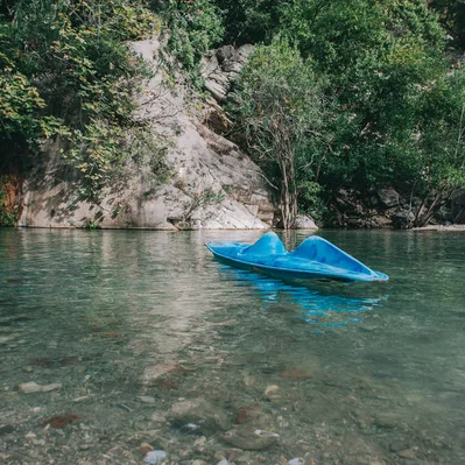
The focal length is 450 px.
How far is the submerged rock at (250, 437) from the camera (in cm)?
177.5
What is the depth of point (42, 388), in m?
2.209
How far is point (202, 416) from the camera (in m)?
1.936
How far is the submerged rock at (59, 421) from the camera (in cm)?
188.5
